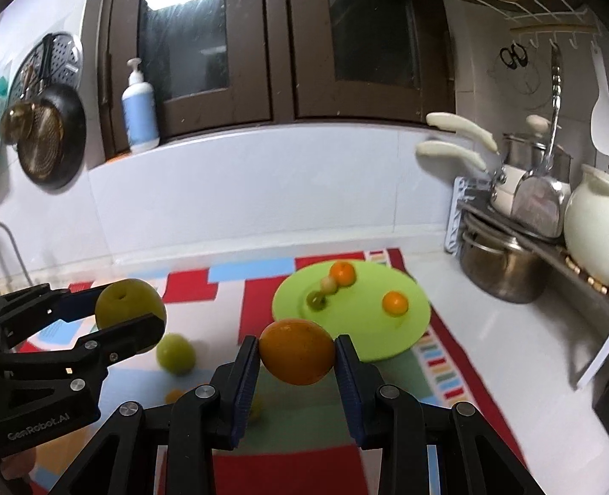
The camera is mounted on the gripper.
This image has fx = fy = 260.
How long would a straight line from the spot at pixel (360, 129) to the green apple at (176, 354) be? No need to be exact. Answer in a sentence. The direct distance between the spot at pixel (360, 129) and the green apple at (176, 354) works out to 43 cm.
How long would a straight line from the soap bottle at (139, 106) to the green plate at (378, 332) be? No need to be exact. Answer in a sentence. The direct distance between the soap bottle at (139, 106) and the green plate at (378, 332) works out to 52 cm.
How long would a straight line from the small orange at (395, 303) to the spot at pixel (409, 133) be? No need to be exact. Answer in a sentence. The direct distance between the small orange at (395, 303) and the spot at pixel (409, 133) works out to 31 cm.
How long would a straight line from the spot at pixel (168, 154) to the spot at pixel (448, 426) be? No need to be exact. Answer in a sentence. The direct distance between the spot at pixel (168, 154) and the spot at pixel (448, 426) works out to 48 cm.
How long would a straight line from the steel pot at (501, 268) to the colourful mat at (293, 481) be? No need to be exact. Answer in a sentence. The direct distance between the steel pot at (501, 268) and the colourful mat at (293, 481) works out to 41 cm.
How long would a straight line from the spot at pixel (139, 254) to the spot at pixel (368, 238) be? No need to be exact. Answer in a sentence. The direct distance between the spot at pixel (139, 254) and the spot at pixel (368, 238) works out to 45 cm.
